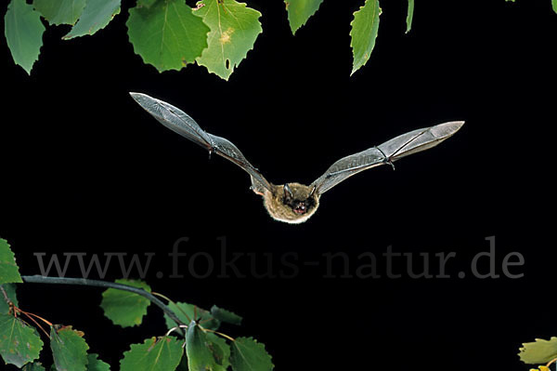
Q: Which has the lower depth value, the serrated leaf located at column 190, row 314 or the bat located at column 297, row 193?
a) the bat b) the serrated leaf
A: a) the bat
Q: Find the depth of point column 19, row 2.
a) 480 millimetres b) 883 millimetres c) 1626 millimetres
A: a) 480 millimetres
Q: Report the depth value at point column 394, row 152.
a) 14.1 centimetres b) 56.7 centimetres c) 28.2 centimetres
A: b) 56.7 centimetres
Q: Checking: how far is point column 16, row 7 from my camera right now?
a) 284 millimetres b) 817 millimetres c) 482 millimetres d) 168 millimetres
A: c) 482 millimetres
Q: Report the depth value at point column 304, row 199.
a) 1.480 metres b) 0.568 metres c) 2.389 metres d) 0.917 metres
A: b) 0.568 metres
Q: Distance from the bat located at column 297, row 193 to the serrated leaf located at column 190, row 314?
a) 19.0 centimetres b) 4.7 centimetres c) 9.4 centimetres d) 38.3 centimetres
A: a) 19.0 centimetres
